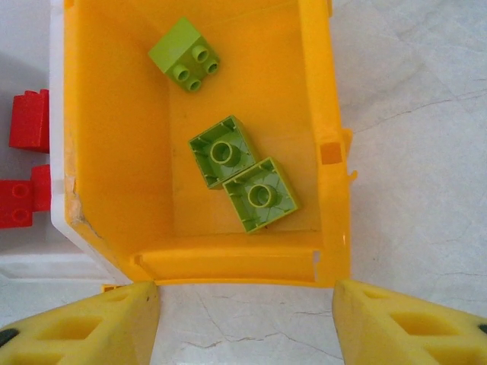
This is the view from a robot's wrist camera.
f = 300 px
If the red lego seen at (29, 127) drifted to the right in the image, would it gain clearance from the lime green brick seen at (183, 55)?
no
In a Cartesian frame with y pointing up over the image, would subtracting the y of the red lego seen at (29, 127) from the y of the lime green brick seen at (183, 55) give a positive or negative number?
positive
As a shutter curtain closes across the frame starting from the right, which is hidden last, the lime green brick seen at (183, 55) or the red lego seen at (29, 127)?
the red lego
